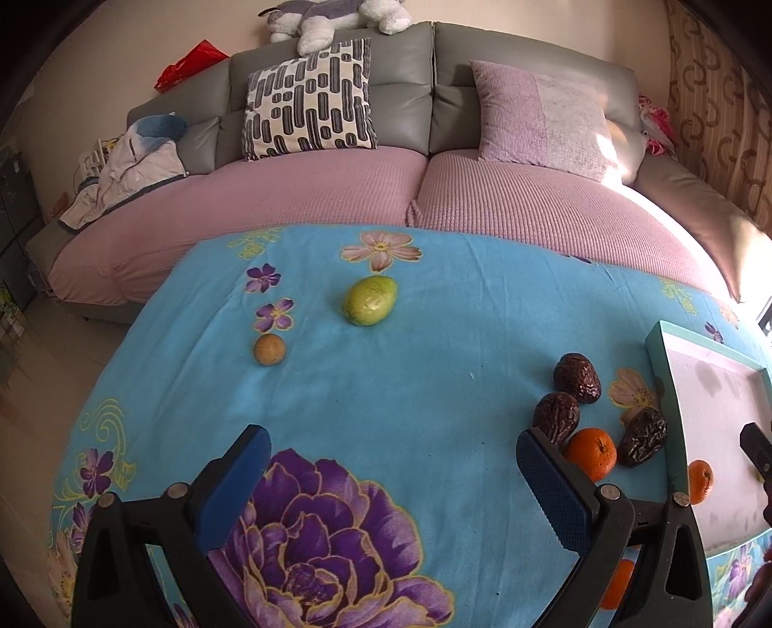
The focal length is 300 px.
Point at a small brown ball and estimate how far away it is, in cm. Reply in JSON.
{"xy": [269, 349], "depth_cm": 21.7}
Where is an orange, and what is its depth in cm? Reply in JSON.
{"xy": [591, 453], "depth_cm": 14.6}
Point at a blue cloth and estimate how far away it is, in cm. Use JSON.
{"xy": [434, 338], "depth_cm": 24.2}
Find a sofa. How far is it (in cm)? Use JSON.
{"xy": [337, 203], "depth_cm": 43.9}
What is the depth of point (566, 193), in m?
0.451
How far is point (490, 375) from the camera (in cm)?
21.9
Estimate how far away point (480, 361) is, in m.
0.227
